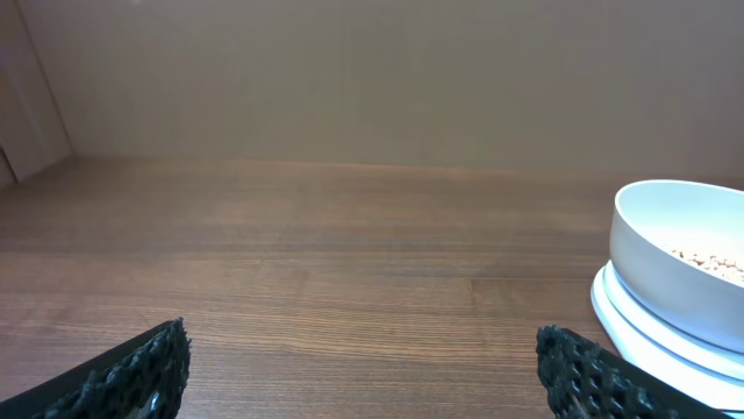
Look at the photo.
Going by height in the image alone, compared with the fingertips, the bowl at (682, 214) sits higher.
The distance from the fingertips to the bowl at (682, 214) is 38 centimetres.
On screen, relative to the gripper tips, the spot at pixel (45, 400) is lower.
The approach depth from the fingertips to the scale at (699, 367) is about 12 centimetres.
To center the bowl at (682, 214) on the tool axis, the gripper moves 29 centimetres right and 8 centimetres down.
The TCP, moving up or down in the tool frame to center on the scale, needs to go 14 centimetres down.
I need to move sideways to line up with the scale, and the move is 23 centimetres right.
